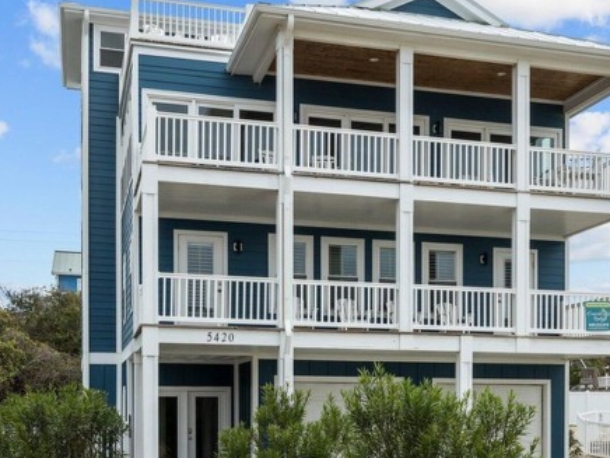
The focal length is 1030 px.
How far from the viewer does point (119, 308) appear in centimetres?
2420

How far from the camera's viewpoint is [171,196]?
1984 centimetres

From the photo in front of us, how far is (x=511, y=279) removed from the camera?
73.9ft

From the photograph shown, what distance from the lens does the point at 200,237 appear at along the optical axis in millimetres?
21093

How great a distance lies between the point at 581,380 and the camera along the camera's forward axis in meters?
58.6

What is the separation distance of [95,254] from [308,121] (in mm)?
6741

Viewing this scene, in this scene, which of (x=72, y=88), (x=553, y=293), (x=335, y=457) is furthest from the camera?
(x=72, y=88)

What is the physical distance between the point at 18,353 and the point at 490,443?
1020 inches

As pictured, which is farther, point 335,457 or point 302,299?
point 302,299

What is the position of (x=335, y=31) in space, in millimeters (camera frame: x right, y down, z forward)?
(550, -3570, 18656)

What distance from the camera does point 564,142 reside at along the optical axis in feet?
74.8

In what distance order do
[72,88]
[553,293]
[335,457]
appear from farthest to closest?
[72,88]
[553,293]
[335,457]

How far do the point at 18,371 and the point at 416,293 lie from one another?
18709mm

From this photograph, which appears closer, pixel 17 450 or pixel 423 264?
pixel 17 450

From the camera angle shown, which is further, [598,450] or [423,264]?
[598,450]

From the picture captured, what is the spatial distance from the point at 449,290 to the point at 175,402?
6391mm

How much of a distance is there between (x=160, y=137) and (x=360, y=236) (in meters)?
4.89

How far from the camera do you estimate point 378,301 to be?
19.5 m

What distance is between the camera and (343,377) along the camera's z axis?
21.0 metres

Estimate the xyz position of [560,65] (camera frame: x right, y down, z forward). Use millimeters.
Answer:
(4958, -3182, 19739)

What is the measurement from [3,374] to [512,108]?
1981 centimetres

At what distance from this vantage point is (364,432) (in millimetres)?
12944

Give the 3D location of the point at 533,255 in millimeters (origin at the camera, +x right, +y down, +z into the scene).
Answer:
(5084, 589, 22551)
